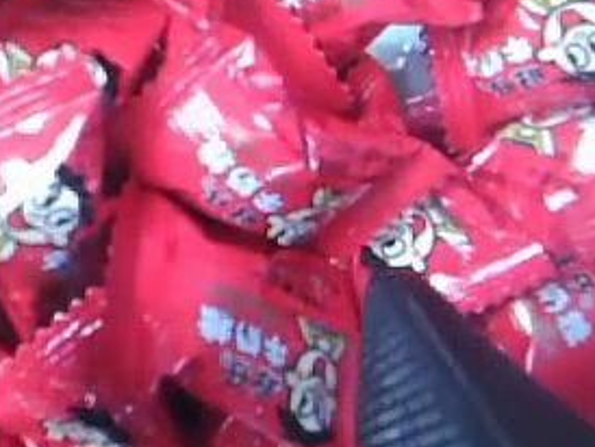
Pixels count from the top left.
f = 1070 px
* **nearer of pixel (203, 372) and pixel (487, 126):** Pixel (203, 372)
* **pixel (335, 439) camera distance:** 15.3 centimetres
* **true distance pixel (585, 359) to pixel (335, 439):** 4.2 centimetres
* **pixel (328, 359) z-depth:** 15.3 centimetres
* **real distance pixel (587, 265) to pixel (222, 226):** 5.7 centimetres
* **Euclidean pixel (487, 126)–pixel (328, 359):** 4.6 centimetres
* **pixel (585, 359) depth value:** 17.0 centimetres
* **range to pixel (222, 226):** 15.3 centimetres
